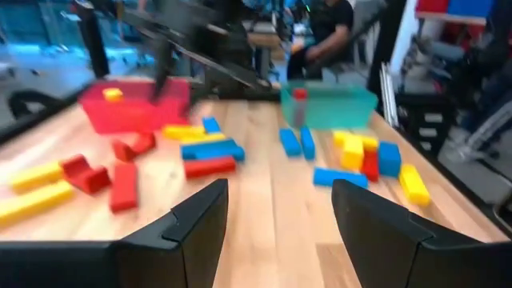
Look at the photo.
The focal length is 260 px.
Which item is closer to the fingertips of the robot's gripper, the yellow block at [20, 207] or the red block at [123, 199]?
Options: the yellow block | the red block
the red block
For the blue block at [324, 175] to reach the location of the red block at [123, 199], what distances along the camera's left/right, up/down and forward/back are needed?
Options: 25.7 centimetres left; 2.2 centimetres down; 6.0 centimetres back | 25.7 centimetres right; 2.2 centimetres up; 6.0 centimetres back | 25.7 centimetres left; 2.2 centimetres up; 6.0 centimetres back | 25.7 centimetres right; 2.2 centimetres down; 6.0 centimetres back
25.7 centimetres left; 2.2 centimetres down; 6.0 centimetres back
